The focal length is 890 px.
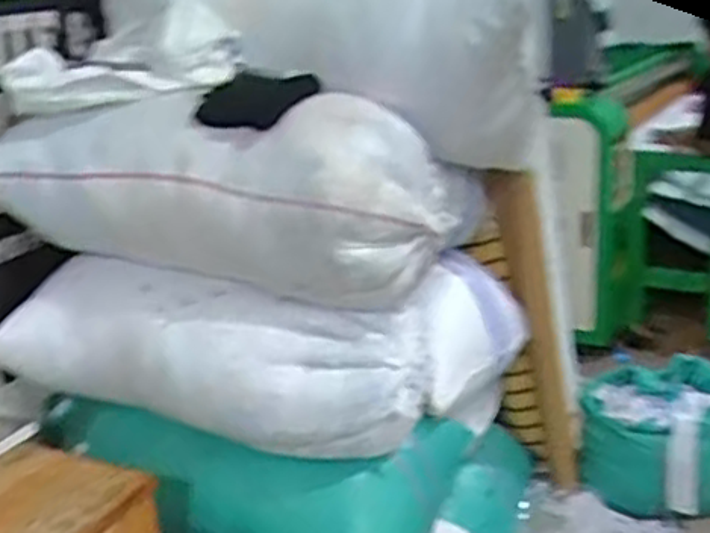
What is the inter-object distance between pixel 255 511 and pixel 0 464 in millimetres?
554

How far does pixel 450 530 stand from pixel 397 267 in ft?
2.781

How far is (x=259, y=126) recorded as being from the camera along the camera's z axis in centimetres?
175.2

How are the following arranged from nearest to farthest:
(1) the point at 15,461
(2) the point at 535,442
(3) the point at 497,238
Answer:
1. (1) the point at 15,461
2. (3) the point at 497,238
3. (2) the point at 535,442

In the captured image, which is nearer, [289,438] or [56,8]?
[289,438]

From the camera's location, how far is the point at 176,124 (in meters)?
1.829

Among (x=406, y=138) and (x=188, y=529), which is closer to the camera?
(x=406, y=138)

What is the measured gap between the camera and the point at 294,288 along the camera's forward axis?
1.740m

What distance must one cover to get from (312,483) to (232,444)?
0.192m

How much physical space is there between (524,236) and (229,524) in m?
1.271

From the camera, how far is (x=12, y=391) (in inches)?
80.49

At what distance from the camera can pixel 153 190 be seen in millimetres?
1706

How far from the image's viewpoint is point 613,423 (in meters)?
2.597

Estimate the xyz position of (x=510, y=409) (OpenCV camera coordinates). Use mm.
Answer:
(493, 452, 2793)

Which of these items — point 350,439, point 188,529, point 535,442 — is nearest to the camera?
point 350,439

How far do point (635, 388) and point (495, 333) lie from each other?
0.558m

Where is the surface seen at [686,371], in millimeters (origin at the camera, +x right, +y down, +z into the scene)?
(994, 315, 2643)

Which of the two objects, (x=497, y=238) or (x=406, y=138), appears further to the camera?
(x=497, y=238)

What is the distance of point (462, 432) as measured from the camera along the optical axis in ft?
7.292

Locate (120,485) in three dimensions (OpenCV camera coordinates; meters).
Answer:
(-0.400, 0.373, 1.520)

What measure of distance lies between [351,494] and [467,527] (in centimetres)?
57.2

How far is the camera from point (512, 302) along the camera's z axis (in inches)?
97.01

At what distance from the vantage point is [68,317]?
195.6 centimetres
